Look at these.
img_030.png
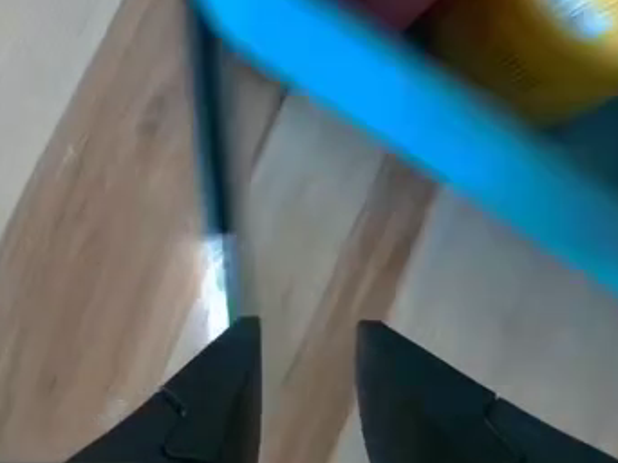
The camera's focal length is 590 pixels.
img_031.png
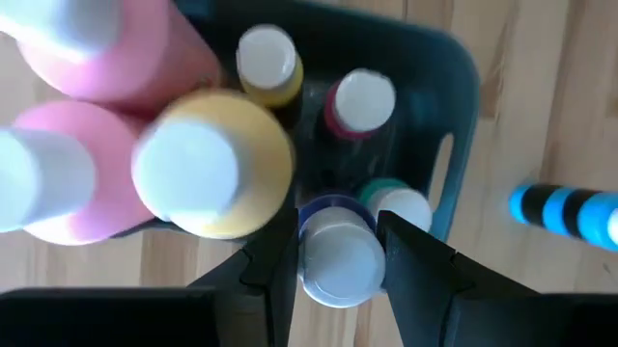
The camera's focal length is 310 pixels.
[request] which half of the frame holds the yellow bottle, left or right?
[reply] Left.
